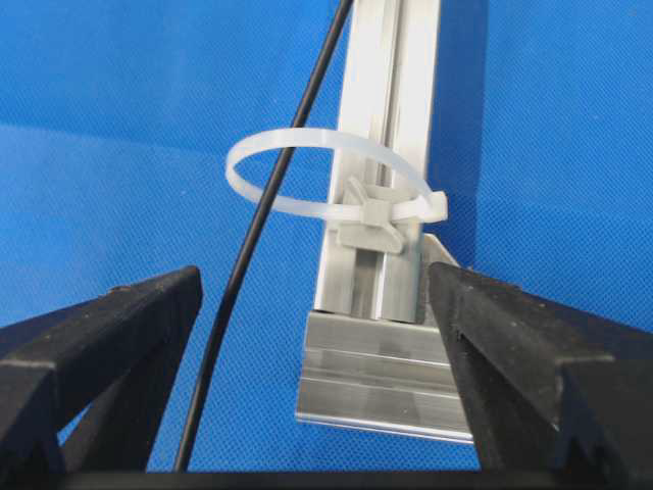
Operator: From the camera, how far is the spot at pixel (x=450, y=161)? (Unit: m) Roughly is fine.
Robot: Estimated at 0.24 m.
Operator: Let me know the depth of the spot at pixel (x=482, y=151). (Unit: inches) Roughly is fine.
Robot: Around 9 in.
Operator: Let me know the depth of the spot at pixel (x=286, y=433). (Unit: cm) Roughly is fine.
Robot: 20 cm.
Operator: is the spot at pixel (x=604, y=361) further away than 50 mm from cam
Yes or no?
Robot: Yes
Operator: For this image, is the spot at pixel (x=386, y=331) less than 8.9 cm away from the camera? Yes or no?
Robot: No
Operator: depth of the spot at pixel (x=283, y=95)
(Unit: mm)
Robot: The spot at pixel (x=283, y=95) sits about 242 mm away.
